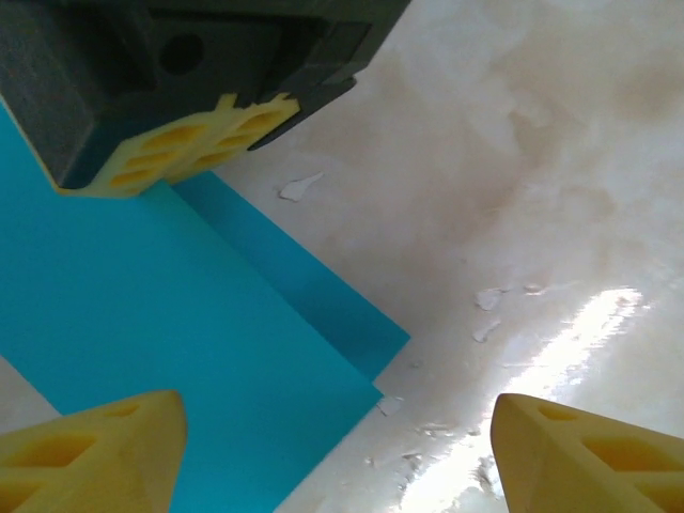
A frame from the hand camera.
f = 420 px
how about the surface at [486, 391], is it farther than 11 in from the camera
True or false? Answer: false
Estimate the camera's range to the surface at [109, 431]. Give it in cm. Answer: 7.2 cm
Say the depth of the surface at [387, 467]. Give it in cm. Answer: 13.8 cm
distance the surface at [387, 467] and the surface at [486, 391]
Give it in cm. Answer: 4.1 cm
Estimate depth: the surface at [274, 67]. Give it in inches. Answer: 2.5 in
